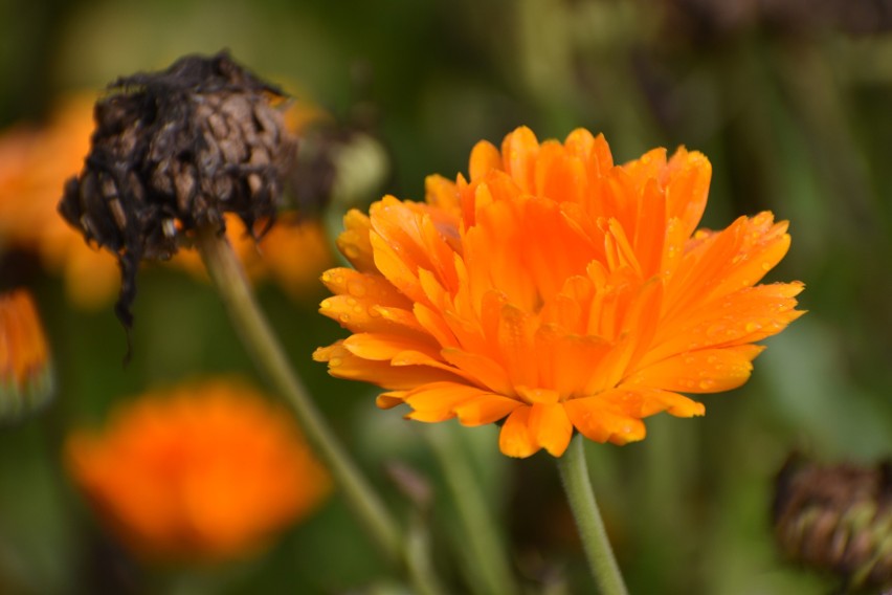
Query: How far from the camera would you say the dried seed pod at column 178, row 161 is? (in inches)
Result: 8.3 in
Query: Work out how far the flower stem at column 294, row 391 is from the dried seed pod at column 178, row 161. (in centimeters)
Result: 3.2 cm
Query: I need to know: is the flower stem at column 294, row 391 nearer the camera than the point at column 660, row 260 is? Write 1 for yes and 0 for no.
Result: 0
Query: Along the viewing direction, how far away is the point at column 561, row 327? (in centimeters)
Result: 18.6 cm
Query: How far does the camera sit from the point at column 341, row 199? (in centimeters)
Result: 26.6 cm
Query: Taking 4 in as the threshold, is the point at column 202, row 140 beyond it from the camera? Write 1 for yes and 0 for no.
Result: 1
